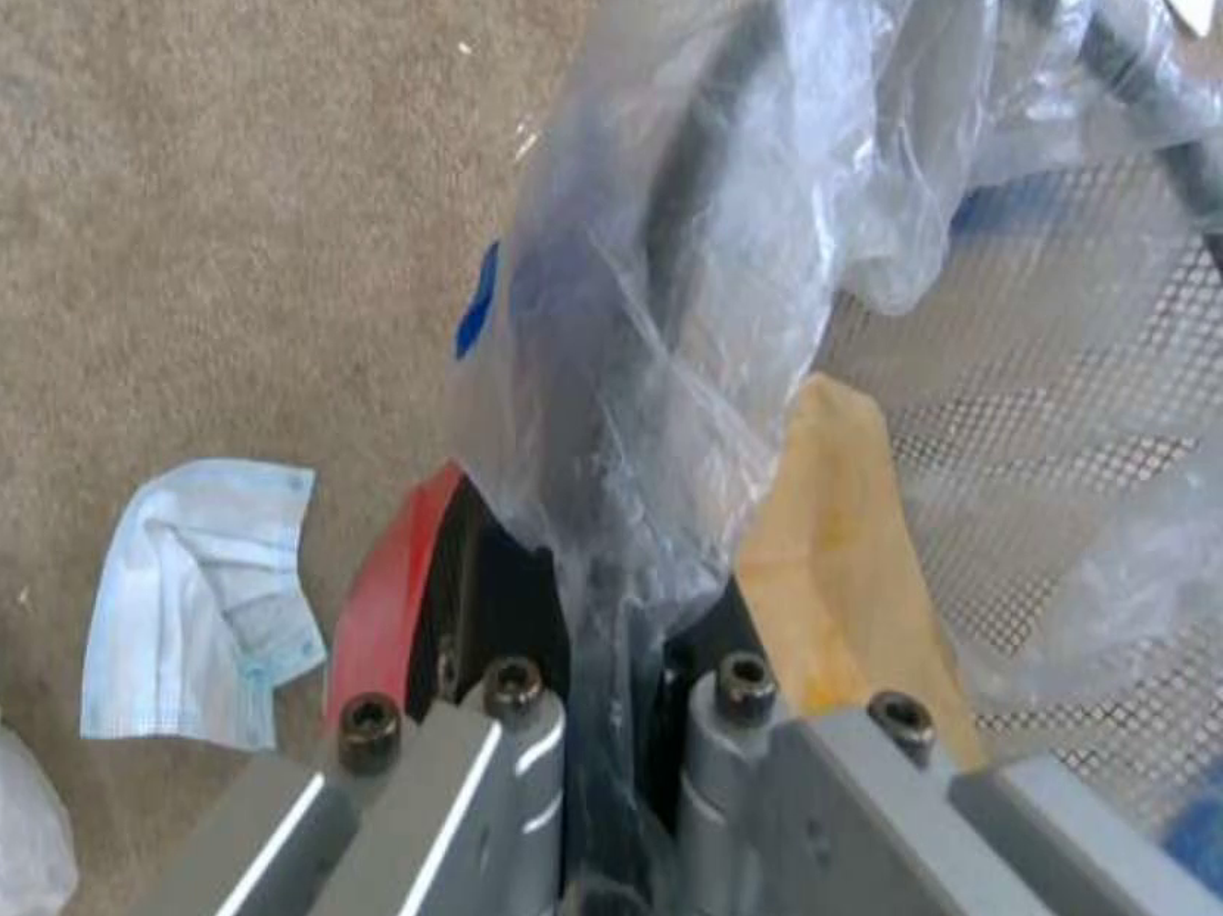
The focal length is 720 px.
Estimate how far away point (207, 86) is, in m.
0.404
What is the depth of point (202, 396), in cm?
38.6
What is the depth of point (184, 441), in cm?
38.1
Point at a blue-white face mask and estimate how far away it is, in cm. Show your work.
Position in the image: (204, 620)
Edge pixels: (98, 594), (310, 610)
Apparent size = √((310 - 98)² + (610 - 594)²) = 213 px
True size ≈ 10.2 cm
Depth = focal length · true size / apparent size = 720 · 10.2 / 213 = 34.5 cm
